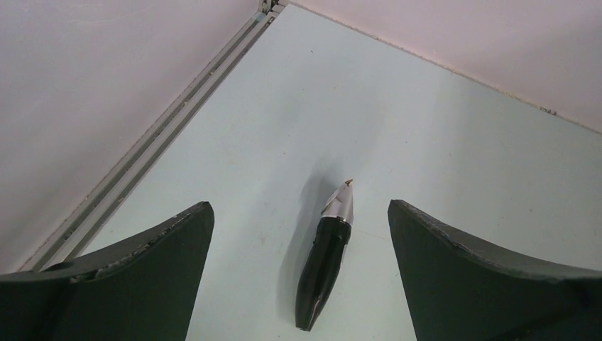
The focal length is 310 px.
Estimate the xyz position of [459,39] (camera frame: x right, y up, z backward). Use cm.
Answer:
(29.5, 24.8, -57.2)

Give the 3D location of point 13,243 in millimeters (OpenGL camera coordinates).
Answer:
(-318, -80, -333)

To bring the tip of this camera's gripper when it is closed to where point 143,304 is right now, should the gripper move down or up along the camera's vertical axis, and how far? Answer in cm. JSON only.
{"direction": "down", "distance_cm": 1.8}

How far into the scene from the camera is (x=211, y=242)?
36.0cm

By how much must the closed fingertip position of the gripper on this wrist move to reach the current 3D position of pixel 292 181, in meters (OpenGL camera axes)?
(-0.014, 0.004, -0.269)

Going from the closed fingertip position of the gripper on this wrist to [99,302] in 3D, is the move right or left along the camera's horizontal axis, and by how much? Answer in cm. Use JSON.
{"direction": "left", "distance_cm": 4.3}

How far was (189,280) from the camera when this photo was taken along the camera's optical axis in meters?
0.117

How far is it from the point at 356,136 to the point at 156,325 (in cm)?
41.8

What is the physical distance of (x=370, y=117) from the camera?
1.647ft

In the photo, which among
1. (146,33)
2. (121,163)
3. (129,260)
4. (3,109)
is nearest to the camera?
(129,260)

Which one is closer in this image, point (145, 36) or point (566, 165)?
point (145, 36)

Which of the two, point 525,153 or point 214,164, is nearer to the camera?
point 214,164

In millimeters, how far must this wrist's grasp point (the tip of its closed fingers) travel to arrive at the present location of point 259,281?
230

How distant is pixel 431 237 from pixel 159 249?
0.286ft

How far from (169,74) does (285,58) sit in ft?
0.639

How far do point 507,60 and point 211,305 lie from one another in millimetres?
644

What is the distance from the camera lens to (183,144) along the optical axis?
418mm

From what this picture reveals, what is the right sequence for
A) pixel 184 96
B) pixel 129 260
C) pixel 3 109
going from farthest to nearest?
pixel 184 96 → pixel 3 109 → pixel 129 260

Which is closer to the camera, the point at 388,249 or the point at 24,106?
the point at 24,106

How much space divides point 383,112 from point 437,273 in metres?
0.446

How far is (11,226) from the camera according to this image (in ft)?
1.054

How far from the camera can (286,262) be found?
363 millimetres

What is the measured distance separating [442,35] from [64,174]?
646mm

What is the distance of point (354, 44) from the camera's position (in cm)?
59.1

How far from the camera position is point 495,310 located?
6.8 centimetres

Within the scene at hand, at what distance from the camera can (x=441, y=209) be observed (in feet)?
1.436

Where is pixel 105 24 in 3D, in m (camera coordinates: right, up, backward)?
(-0.213, 0.157, -0.325)
